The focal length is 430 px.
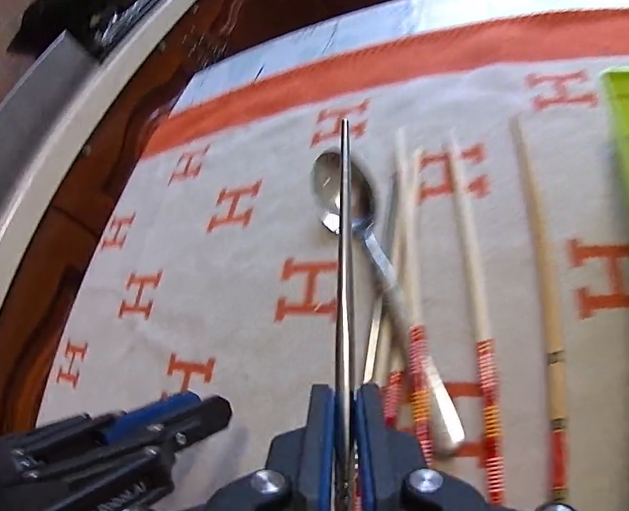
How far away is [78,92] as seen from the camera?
1.780ft

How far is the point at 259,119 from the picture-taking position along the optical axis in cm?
40.1

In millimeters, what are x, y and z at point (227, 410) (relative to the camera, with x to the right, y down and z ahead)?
(-46, 79, 209)

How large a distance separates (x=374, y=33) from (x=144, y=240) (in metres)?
0.31

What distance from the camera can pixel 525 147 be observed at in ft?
0.78

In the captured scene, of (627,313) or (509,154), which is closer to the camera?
(627,313)

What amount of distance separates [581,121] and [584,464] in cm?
20.4

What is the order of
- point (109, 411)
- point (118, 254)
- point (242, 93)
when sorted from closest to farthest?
point (109, 411), point (118, 254), point (242, 93)

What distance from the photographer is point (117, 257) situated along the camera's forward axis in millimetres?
404

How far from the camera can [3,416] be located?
38.7 centimetres

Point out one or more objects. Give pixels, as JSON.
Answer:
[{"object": "metal chopstick", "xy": [344, 264]}]

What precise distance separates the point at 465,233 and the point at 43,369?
50.5cm

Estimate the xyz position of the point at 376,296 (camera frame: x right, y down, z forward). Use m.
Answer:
(0.035, 0.023, 0.236)

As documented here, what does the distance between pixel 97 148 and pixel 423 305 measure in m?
0.51

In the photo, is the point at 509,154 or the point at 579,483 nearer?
the point at 579,483

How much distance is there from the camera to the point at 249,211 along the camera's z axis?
332 millimetres

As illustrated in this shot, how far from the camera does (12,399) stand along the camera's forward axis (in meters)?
0.40

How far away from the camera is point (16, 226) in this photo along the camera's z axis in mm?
415
